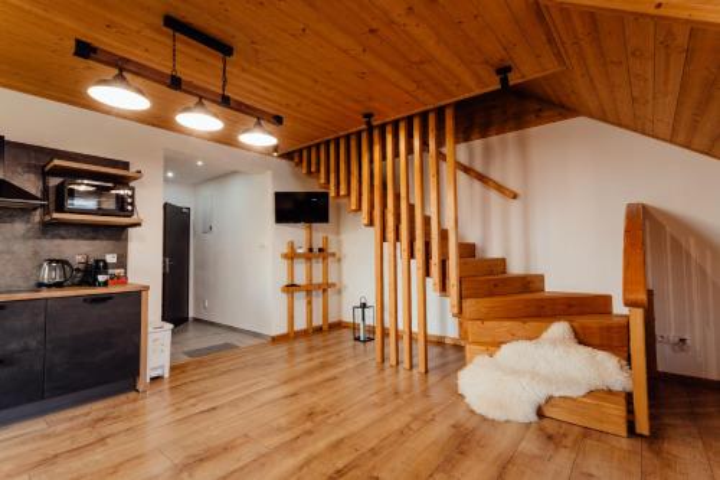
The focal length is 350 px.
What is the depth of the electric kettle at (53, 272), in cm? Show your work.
Opposite edges: (38, 273), (73, 273)
Physical size ≈ 29.9 cm
Size in the image = 73 − 38 = 35 px
Depth = focal length × physical size / size in the image = 350 × 29.9 / 35 = 299.0 cm
